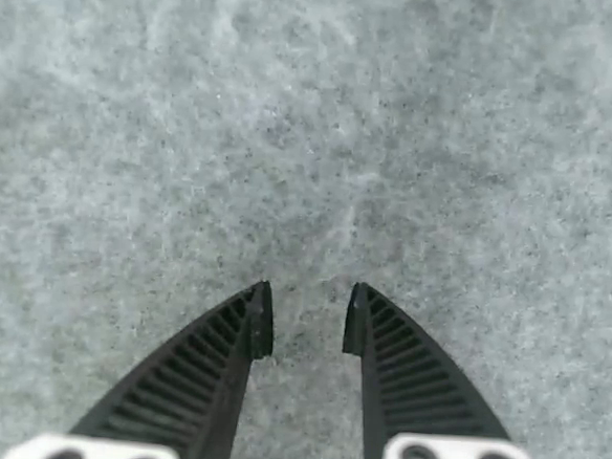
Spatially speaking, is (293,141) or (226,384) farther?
(293,141)

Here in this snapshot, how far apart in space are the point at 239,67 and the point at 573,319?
0.426 feet

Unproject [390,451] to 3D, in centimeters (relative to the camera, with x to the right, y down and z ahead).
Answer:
(1.3, 3.4, 7.4)

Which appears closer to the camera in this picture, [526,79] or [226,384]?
[226,384]

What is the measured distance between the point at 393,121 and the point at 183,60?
0.06 m

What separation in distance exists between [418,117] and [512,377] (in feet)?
0.28

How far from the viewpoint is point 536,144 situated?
14.9cm

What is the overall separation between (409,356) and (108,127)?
10.2 centimetres

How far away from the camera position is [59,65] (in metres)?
0.13

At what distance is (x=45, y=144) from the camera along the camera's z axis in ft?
0.44

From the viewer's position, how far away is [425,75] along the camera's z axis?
14.5 cm

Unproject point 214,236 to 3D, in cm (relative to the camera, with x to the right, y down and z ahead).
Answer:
(-2.7, 0.2, 13.8)

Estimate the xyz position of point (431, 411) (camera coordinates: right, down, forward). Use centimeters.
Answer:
(2.3, 3.3, 8.7)

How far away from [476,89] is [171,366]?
0.12 m

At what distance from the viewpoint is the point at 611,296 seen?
151mm

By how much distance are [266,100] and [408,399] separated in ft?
0.30

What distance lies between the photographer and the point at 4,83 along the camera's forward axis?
0.435ft

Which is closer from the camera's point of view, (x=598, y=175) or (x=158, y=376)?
(x=158, y=376)

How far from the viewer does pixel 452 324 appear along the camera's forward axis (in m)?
0.15

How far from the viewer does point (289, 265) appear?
14.0 centimetres

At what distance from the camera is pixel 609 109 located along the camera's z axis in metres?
0.15
